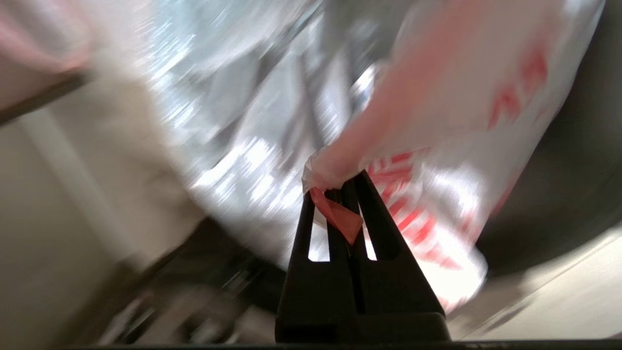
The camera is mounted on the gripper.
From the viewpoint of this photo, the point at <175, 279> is 18.1 in away.
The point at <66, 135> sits 26.4 in from the camera.
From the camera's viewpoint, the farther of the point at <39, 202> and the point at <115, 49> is the point at <39, 202>.
